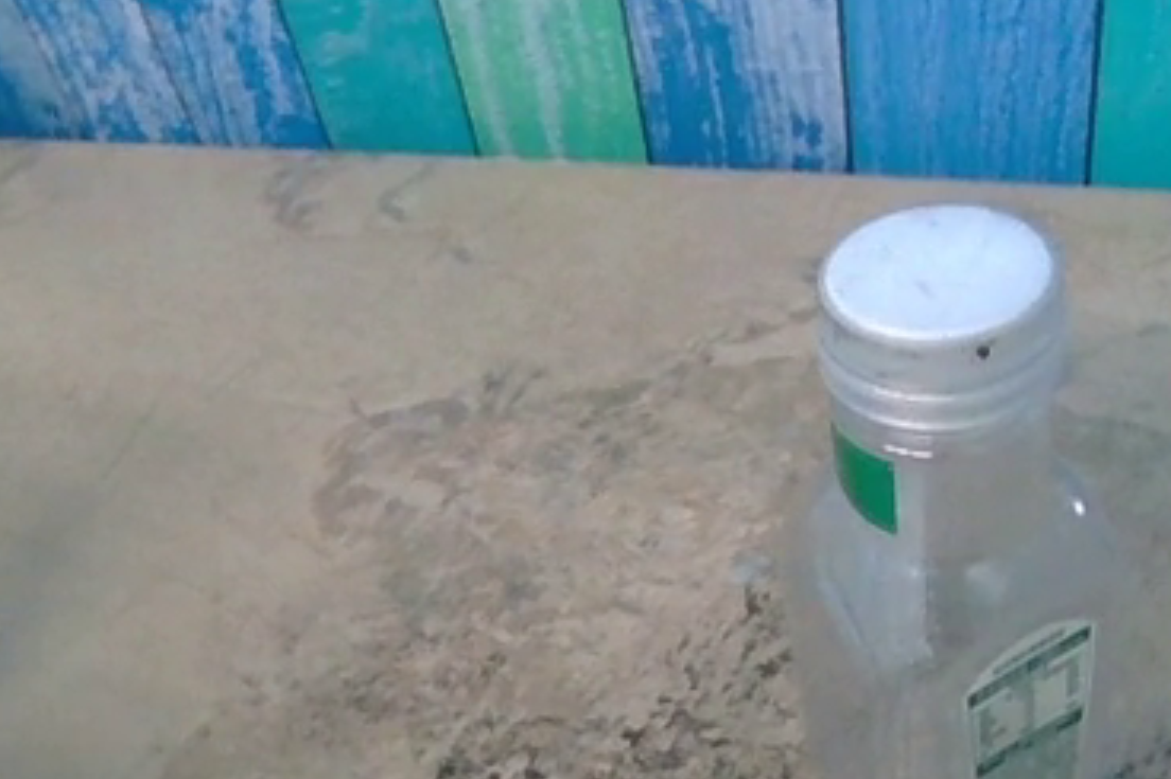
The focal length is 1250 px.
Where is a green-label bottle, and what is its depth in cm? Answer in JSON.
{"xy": [946, 580], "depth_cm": 23.0}
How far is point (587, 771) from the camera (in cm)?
34.7
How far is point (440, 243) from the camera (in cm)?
55.6
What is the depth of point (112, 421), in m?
0.53
